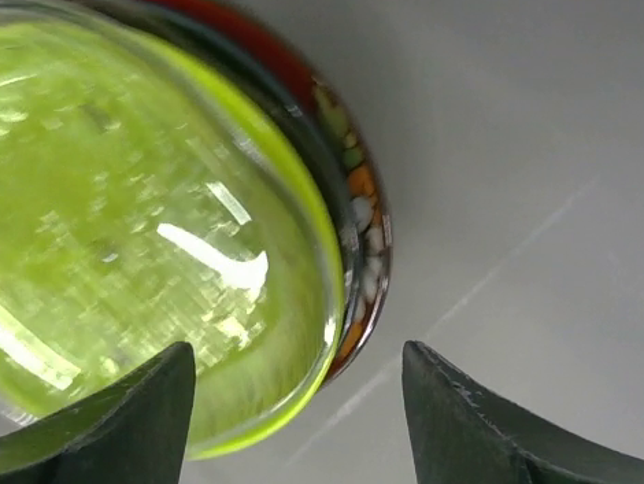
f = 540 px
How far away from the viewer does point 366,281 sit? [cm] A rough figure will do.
17 cm
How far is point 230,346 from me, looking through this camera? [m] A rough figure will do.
0.17 m
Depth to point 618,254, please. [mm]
178 mm
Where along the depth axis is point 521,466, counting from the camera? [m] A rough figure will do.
0.07 m
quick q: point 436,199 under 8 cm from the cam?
no
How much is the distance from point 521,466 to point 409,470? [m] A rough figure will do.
0.18 m
